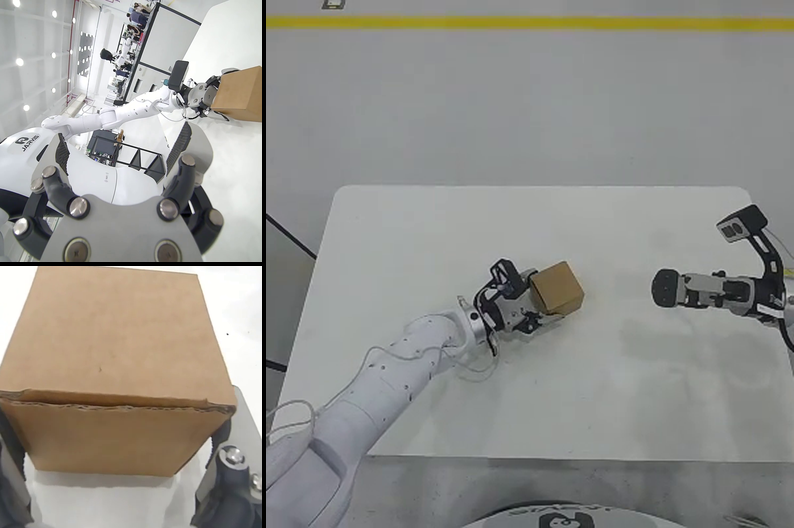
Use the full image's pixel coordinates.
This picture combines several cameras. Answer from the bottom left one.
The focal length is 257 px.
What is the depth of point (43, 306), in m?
0.111
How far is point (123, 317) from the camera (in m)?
0.110
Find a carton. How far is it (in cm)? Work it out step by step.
Location: (114, 362)
Edges: (1, 364), (230, 378)
Size in pixels = sqrt((230 - 1)**2 + (378 - 364)**2) = 229 px
Actual size ~ 8.4 cm
Depth = focal length * actual size / size in pixels = 257 * 8.4 / 229 = 9.4 cm
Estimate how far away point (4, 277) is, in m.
0.256
